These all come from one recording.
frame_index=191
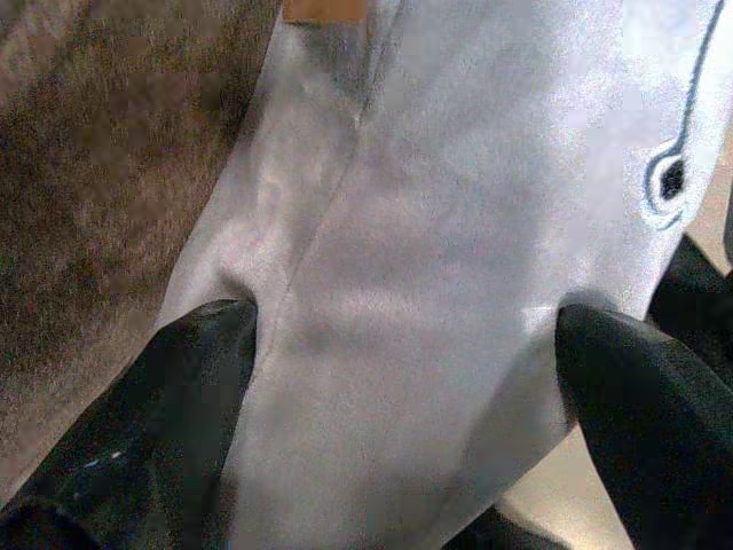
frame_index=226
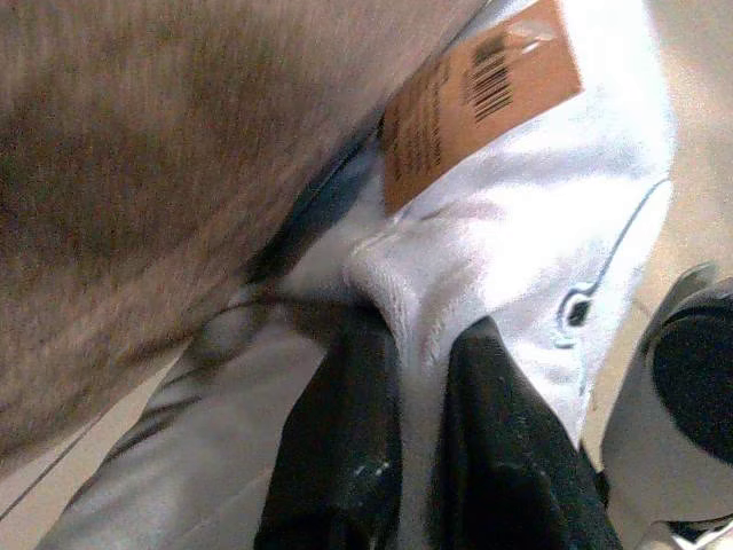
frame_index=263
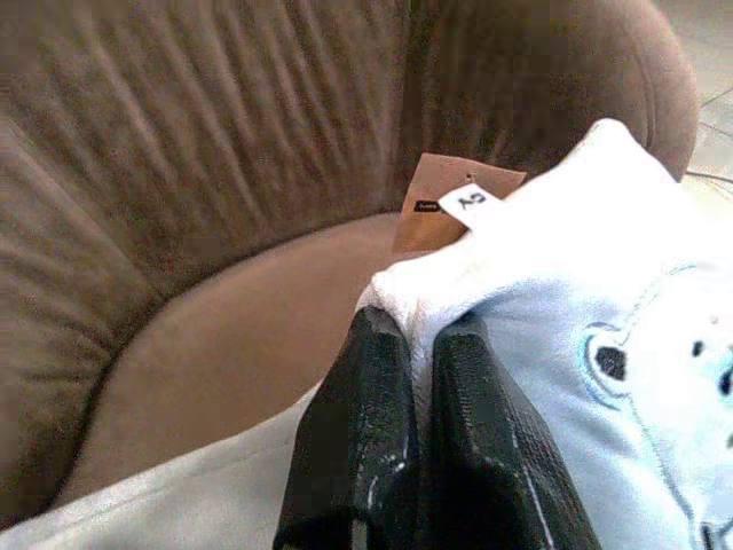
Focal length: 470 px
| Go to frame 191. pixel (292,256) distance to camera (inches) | 3.9 |
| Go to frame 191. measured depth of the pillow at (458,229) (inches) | 3.5 |
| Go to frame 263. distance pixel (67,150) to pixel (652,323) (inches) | 18.5 |
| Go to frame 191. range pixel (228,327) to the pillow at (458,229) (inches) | 1.9 |
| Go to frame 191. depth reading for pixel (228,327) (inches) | 3.4 |
